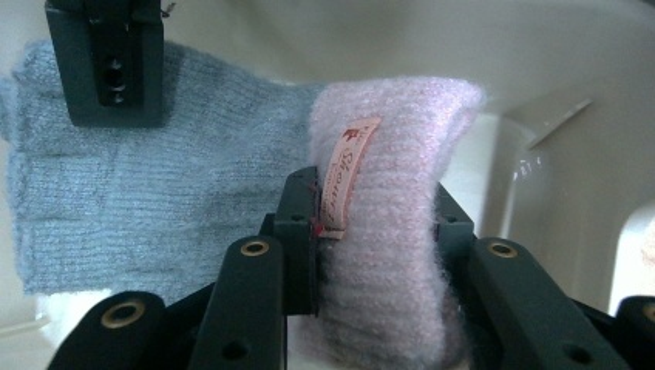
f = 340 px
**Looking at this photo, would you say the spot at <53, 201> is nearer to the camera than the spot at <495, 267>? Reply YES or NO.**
NO

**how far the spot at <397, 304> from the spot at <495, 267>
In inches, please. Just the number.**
0.8

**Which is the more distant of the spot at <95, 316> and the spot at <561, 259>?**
spot at <561, 259>

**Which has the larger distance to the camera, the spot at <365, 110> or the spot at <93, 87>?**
spot at <365, 110>

